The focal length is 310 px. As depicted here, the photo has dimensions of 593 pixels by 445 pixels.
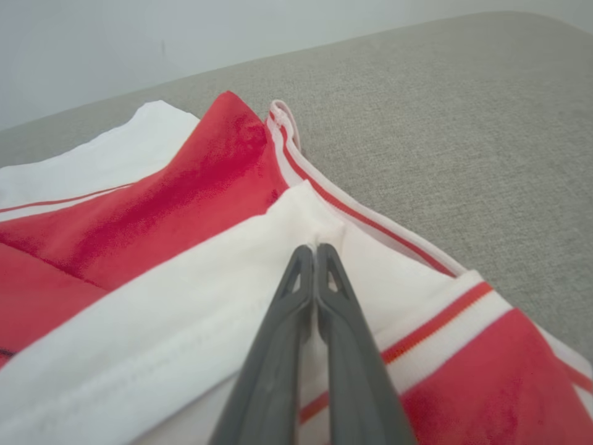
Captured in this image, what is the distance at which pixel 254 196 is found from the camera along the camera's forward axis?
0.16 metres

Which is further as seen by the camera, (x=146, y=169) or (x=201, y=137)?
(x=146, y=169)

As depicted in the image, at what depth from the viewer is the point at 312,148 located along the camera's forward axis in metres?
0.18

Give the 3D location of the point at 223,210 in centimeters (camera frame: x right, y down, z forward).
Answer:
(-3.6, -0.6, 15.6)

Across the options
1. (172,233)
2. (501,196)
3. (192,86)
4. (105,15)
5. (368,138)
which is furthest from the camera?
(105,15)

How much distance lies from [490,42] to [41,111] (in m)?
0.63

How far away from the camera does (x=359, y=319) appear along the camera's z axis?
0.237 ft

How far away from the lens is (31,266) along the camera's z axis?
0.491ft

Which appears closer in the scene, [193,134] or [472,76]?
[193,134]

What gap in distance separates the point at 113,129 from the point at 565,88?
31.7 centimetres

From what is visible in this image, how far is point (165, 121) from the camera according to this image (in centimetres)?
23.6

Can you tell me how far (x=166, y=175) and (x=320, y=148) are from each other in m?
0.08

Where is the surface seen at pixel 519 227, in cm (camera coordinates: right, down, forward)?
(9.1, 0.2, 11.5)

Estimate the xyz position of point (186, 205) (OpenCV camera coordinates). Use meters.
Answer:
(-0.056, -0.009, 0.163)

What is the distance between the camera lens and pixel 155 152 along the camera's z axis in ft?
0.69

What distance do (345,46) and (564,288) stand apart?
0.921 feet

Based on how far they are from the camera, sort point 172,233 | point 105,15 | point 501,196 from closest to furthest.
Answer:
point 501,196
point 172,233
point 105,15

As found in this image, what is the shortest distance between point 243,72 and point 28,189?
0.635 feet

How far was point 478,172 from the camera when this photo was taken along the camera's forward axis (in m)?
0.14

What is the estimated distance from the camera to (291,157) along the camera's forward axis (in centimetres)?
16.8

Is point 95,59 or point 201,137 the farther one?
point 95,59

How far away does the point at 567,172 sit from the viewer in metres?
0.13

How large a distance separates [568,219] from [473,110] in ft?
0.30
